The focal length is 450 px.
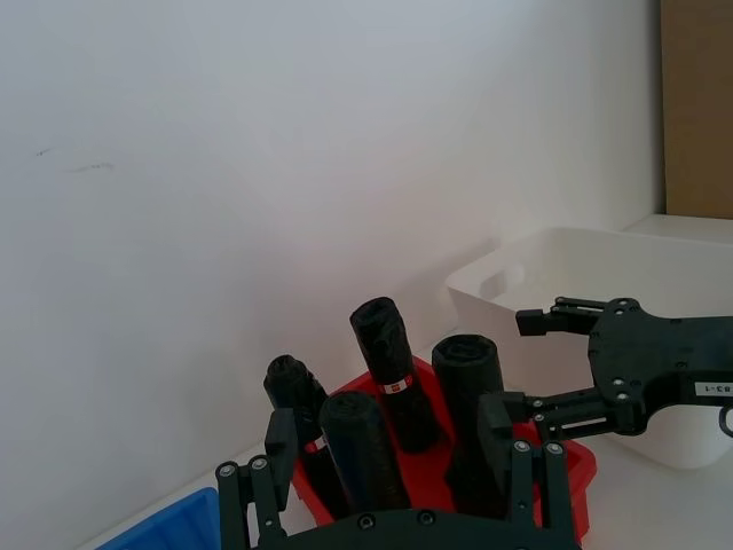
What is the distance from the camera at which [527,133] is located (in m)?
0.66

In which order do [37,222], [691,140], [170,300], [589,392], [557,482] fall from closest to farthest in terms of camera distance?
1. [557,482]
2. [589,392]
3. [37,222]
4. [170,300]
5. [691,140]

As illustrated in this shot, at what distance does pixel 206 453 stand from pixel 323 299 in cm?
22.0

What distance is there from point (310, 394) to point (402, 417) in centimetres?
11.0

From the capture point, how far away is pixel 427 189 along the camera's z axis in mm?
593

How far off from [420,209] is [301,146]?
0.18 meters

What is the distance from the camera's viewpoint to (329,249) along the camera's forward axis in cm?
54.2

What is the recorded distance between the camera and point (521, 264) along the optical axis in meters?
0.60

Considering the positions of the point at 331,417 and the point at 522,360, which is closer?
the point at 331,417

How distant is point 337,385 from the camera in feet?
1.91

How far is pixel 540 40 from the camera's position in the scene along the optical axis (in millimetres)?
638

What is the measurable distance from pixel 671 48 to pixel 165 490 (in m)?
0.96

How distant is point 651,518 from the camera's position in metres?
0.33

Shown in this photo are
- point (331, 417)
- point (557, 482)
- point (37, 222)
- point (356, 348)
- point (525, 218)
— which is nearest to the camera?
point (557, 482)

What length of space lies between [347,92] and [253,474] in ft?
1.50

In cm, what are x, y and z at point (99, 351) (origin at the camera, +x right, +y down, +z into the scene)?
(-26.5, 8.1, 44.0)

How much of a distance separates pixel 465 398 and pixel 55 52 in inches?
17.38

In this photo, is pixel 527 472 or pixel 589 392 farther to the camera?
pixel 589 392

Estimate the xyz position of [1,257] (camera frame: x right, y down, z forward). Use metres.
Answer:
(-0.321, -0.010, 0.391)

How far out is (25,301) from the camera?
1.325 ft

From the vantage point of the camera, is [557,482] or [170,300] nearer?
[557,482]

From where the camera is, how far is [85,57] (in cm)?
39.7

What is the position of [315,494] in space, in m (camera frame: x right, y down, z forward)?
(-0.042, 0.178, 0.354)
